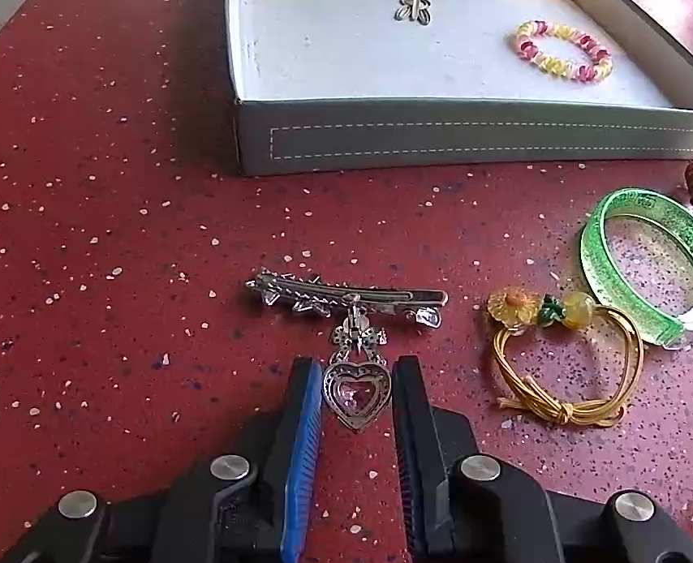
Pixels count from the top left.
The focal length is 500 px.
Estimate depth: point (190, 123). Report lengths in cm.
21.3 cm.
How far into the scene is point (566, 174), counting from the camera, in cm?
21.8 cm.
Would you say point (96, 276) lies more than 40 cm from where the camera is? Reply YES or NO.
NO.
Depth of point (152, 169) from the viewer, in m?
0.195 m.
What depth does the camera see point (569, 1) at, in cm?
34.7 cm.
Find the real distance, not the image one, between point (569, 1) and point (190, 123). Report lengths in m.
0.337 m.
